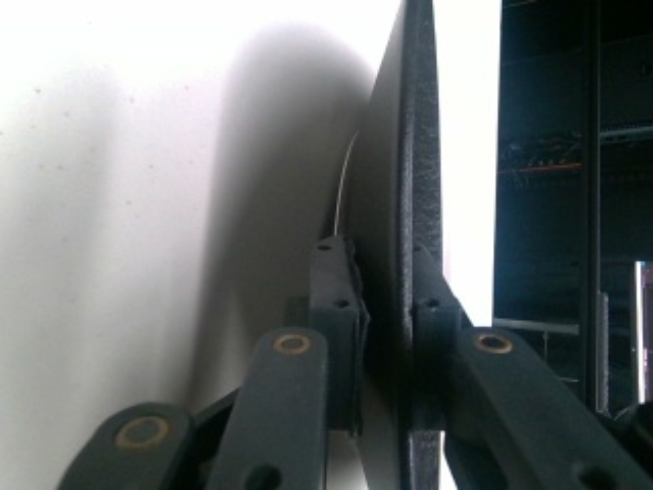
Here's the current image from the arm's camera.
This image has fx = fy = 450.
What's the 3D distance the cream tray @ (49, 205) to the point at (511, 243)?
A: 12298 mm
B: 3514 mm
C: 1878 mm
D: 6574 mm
C

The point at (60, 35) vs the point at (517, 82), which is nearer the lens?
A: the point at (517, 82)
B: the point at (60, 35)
B

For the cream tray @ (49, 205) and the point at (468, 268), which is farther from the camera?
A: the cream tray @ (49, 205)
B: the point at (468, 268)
B

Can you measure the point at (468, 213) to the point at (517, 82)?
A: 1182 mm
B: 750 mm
A

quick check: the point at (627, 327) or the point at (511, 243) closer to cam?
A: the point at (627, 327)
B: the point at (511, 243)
A

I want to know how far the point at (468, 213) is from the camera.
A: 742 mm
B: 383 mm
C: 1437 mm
B

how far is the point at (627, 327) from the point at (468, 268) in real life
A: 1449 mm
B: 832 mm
A

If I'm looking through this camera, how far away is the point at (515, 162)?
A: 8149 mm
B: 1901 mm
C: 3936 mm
B

